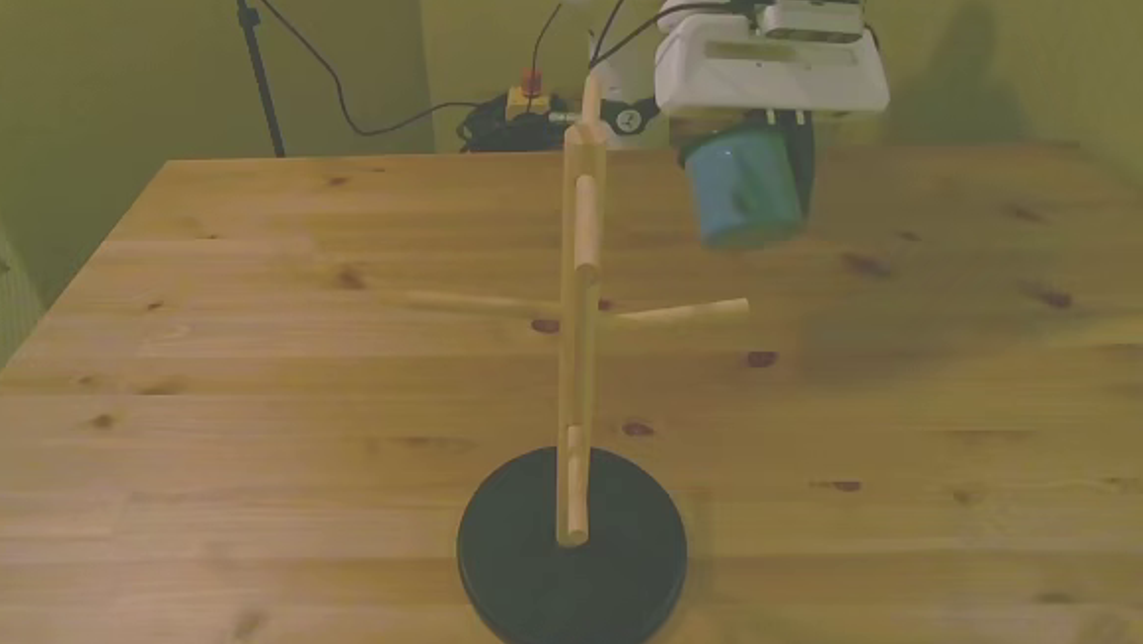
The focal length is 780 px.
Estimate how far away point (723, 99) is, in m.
0.645
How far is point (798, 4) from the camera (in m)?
0.636
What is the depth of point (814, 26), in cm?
64.8
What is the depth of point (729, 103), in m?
0.646
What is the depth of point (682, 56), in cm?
60.7
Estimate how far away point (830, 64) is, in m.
0.643
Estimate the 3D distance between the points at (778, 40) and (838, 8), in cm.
8.1
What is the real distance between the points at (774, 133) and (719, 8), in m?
0.109
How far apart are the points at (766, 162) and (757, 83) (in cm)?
6.5
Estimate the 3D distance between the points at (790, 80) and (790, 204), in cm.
10.2
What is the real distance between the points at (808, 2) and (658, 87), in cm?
14.2
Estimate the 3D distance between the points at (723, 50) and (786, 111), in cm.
7.2
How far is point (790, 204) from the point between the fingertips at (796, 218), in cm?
1.6
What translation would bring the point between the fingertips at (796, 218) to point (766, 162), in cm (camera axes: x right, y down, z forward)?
-2.0, -4.5, 1.0
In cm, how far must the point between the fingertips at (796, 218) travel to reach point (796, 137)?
6.5
